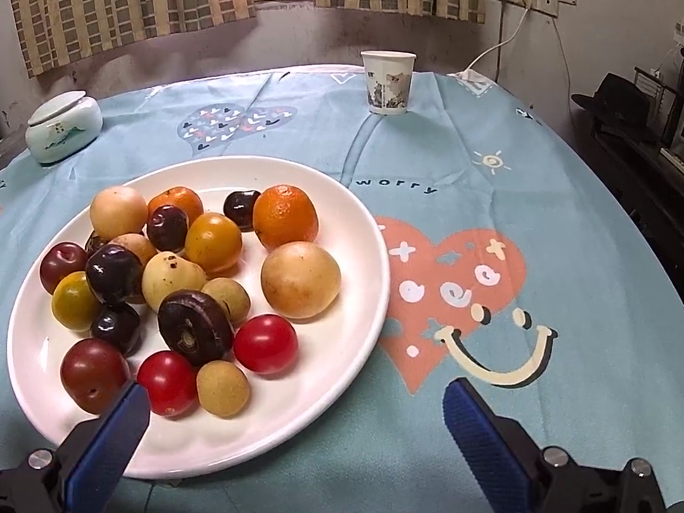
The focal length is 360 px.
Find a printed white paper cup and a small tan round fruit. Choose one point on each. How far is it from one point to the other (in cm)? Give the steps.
Printed white paper cup: at (387, 81), depth ~ 38.7 cm
Small tan round fruit: at (223, 387), depth ~ 15.9 cm
Difference across the image ~ 33.8 cm
Depth difference = 38.7 - 15.9 = 22.8 cm
Straight-line distance = sqrt(difference across the image**2 + depth difference**2) = sqrt(33.8**2 + 22.8**2) = 40.8 cm
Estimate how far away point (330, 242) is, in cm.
23.9
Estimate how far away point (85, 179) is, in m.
0.376
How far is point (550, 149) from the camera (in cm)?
31.7
